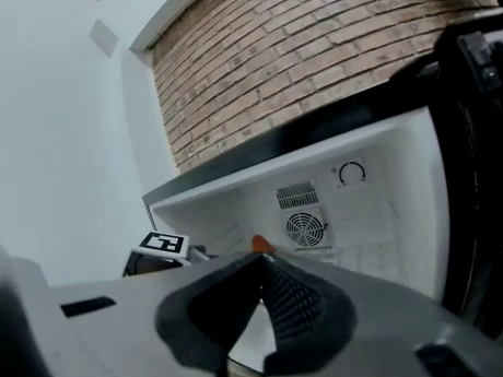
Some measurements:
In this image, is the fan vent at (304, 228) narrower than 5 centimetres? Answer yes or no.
No
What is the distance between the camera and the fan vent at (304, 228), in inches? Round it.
About 13 inches from the camera.
